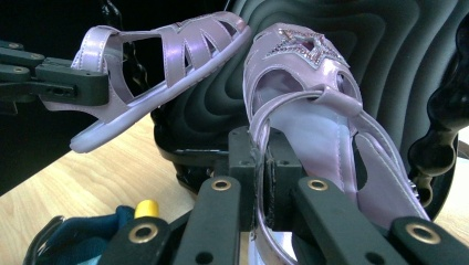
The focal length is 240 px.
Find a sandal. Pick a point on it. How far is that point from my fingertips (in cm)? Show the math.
Where the fingertips would meet: at (253, 146), depth ≈ 11.2 cm
Sandal: at (202, 41), depth ≈ 17.9 cm
Forward = object depth − fingertip depth = 17.9 − 11.2 = 6.7 cm
Right of the fingertips ≈ -3.2 cm
Down from the fingertips ≈ -7.4 cm
Total distance = √(forward² + right² + down²) = √(6.7² + (-3.2)² + (-7.4)²) = 10.5 cm
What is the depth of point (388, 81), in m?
0.200
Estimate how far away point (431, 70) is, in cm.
18.9
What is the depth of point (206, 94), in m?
0.289
